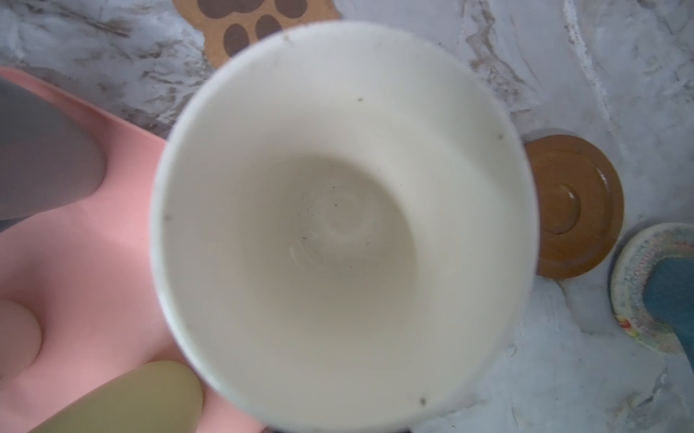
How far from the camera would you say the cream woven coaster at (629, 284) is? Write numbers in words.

eight inches

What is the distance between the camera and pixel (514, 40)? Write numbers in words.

eight inches

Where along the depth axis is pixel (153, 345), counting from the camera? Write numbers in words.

seven inches

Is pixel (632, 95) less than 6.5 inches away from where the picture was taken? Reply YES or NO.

NO

